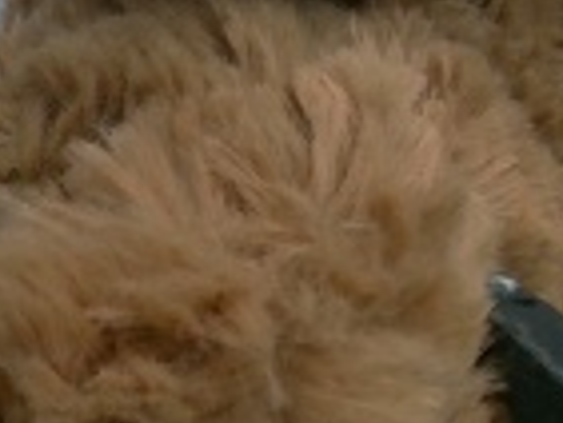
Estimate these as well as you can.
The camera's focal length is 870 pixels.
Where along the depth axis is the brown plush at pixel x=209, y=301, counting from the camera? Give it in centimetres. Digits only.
7.3
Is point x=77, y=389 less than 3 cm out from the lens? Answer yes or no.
No
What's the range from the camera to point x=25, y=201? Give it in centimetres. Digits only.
8.1
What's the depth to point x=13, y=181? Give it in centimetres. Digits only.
8.6
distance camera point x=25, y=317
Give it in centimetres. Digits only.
7.0
